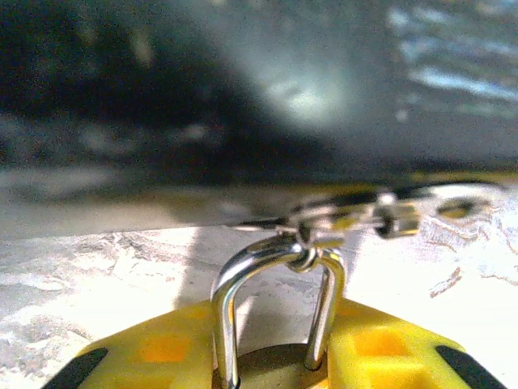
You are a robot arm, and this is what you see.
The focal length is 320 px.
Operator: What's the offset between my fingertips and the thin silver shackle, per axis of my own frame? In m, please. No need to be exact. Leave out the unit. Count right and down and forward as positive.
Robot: 0.00, -0.03, -0.02
